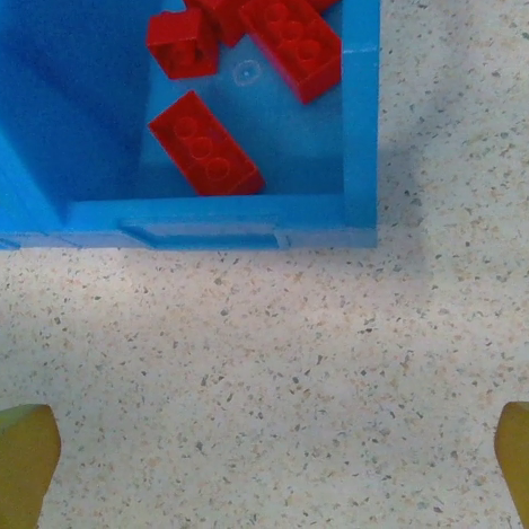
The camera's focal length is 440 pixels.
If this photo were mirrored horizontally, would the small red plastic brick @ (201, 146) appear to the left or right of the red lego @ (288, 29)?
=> Right
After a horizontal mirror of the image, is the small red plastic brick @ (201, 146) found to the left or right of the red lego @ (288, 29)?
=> Right
